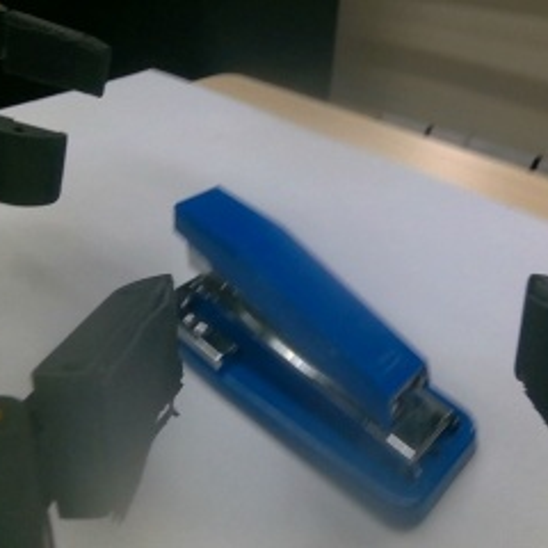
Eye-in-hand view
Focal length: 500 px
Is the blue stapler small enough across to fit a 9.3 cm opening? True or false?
True

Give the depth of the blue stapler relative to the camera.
About 18.0 cm.

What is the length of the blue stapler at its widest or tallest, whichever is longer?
11.8 cm, roughly.

